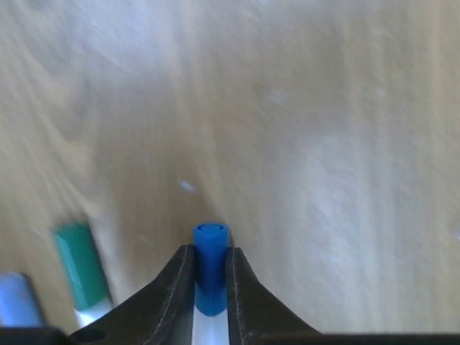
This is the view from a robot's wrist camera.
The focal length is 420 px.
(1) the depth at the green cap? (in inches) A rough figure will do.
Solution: 6 in
